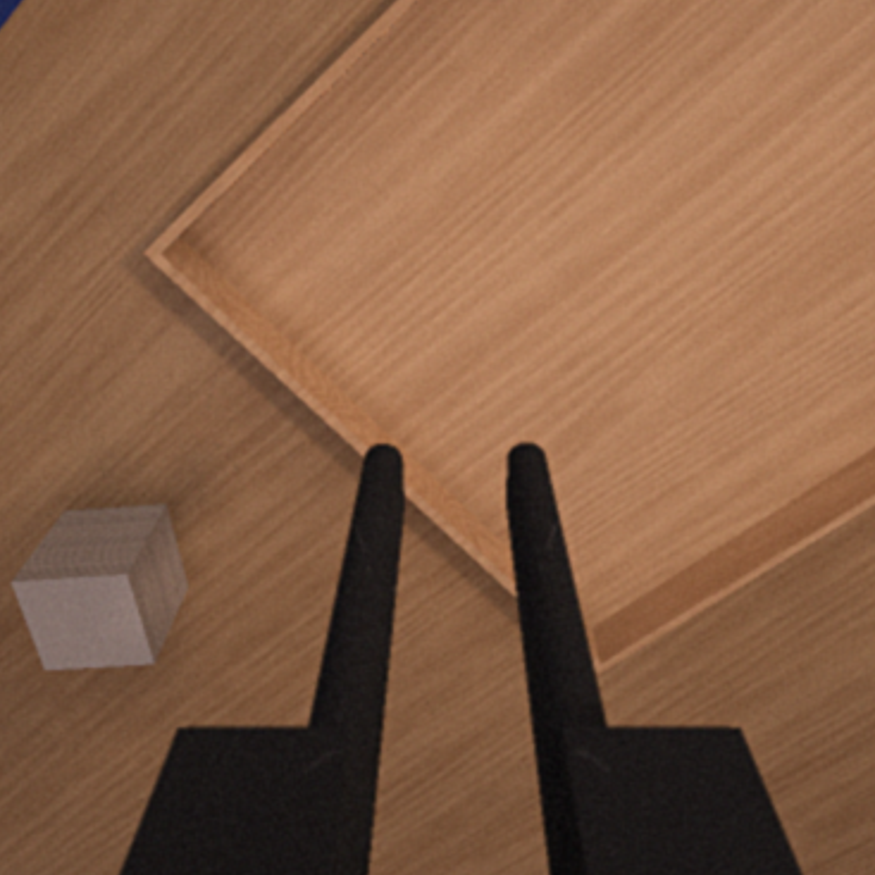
Input: For the fingers to point straight at the tray at pixel (742,163), how much horizontal and vertical travel is needed? No need to be exact. Say it as you would aloud.
Output: Ninety-five millimetres right, thirty-nine millimetres up
Input: How far apart are the fingertips and the cube at pixel (103,587)? No need to be exact. Say it as you would aloud.
Output: One hundred ninety-four millimetres
Input: I want to know how far the tray at pixel (742,163) is from the camera. No need to be exact. Say it as you would aloud.
Output: Two hundred fifty-seven millimetres
